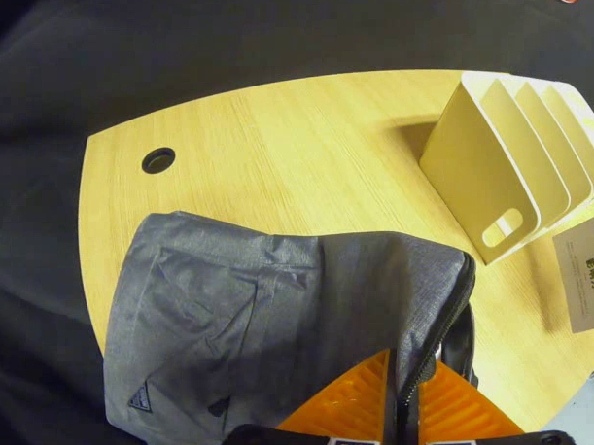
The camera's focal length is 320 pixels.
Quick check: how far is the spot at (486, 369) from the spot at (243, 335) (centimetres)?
31.5
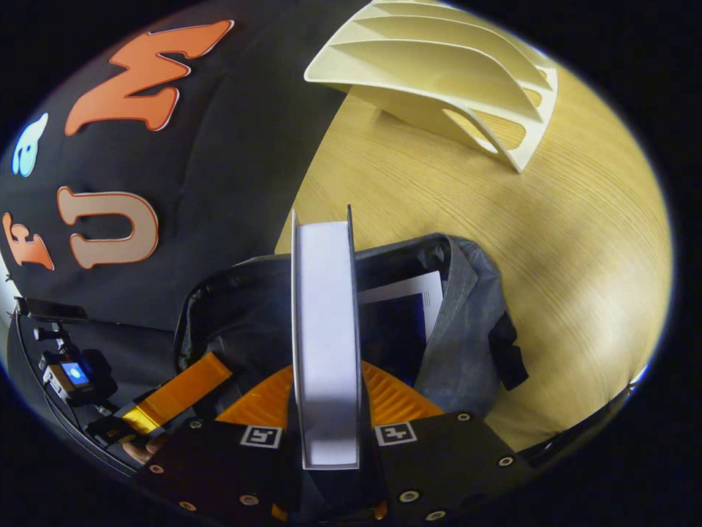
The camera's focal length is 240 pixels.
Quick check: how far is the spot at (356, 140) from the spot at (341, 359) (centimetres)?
45.2
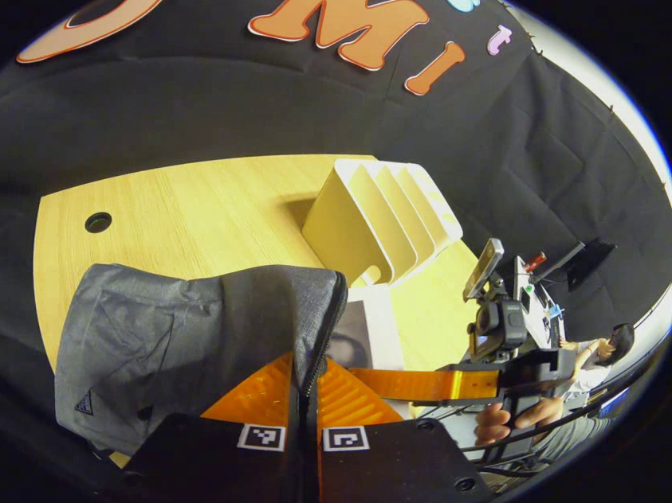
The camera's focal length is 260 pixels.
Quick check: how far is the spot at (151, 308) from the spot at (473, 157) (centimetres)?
125.7
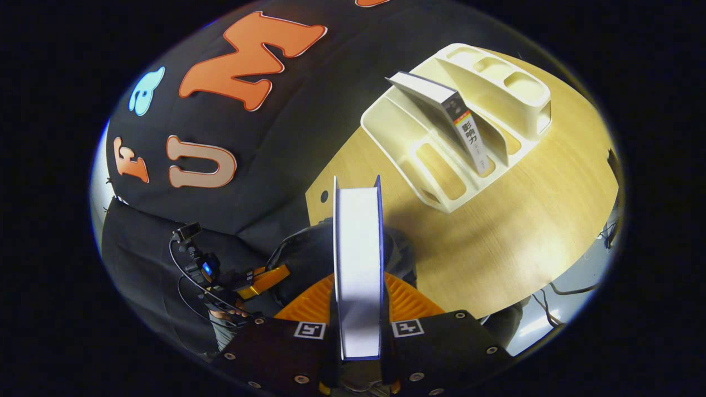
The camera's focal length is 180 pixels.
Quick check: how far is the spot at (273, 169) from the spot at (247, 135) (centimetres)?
21.6
